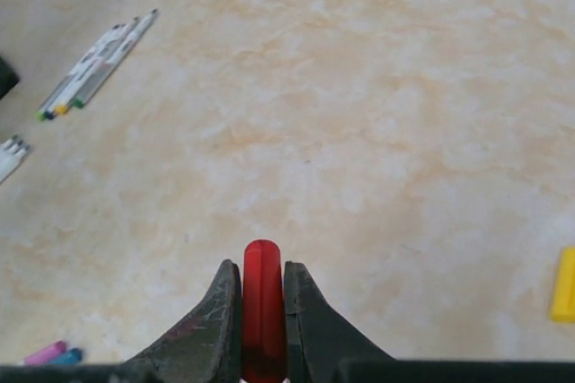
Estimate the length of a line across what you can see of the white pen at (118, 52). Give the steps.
Actual size ~ 13.4 cm
Endpoints: (75, 104), (156, 9)
Size in the image = sqrt((156 - 75)**2 + (104 - 9)**2) = 125 px
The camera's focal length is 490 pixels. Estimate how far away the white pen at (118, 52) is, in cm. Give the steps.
Distance from the camera = focal length * actual size / size in the image = 490 * 13.4 / 125 = 52.5 cm
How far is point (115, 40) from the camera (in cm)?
52.1
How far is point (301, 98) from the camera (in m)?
0.40
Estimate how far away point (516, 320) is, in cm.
27.3
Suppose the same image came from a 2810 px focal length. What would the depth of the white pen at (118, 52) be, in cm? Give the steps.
Distance from the camera = focal length * actual size / size in the image = 2810 * 13.4 / 125 = 301.2 cm
